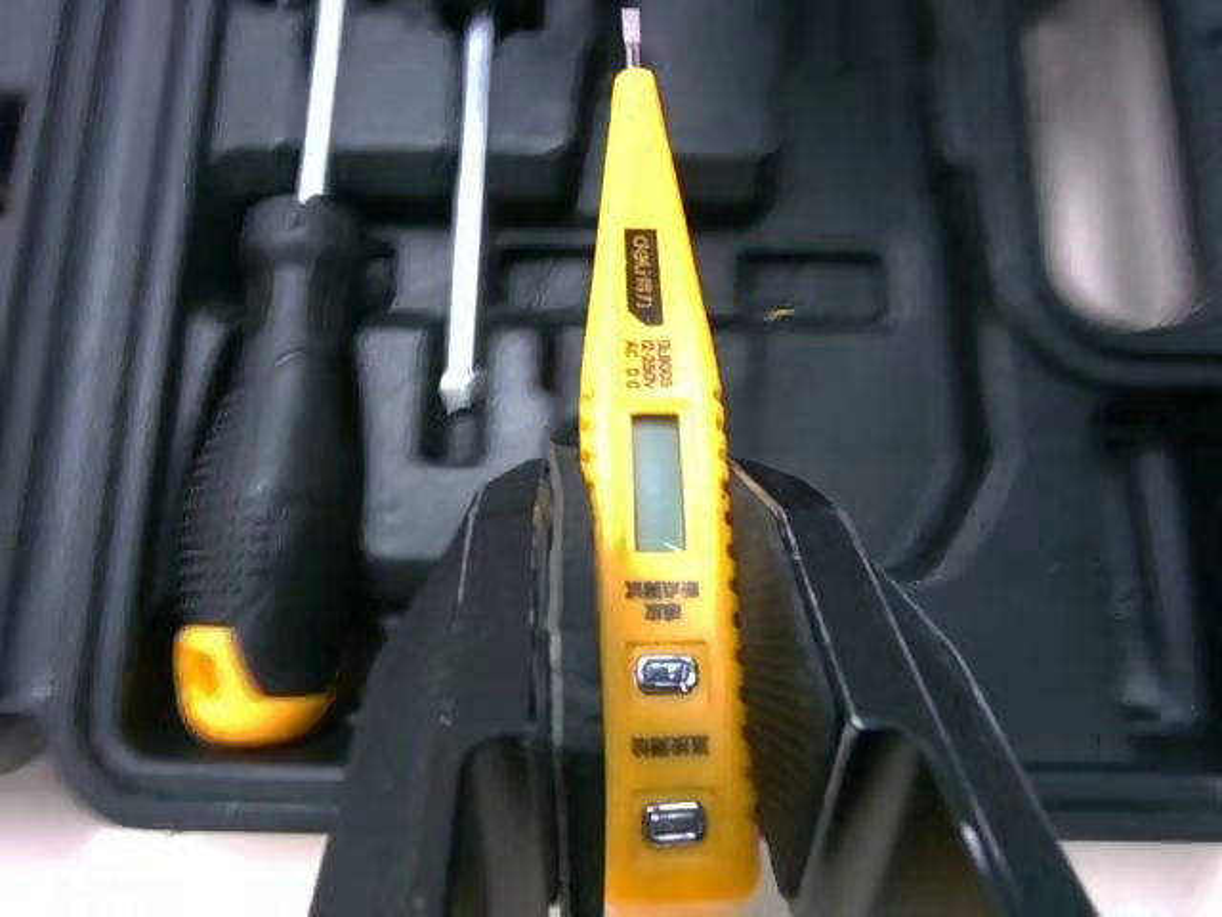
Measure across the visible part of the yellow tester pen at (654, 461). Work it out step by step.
True size ≈ 1.6 cm
Endpoints: (583, 465), (726, 457)
Size in the image = √((726 − 583)² + (465 − 457)²) = 143 px
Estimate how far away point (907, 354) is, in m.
0.140
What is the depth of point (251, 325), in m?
0.134
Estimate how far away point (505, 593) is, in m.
0.064
